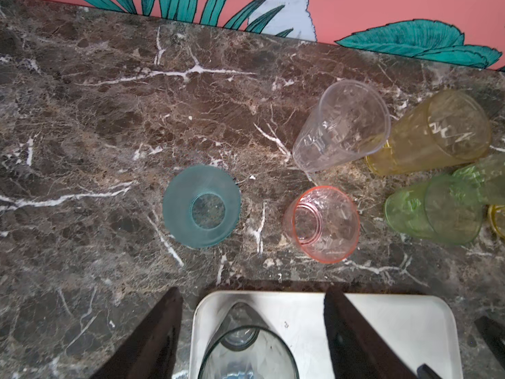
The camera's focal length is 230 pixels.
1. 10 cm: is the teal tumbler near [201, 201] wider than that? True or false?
False.
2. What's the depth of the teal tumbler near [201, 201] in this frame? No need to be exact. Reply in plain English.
24 cm or so.
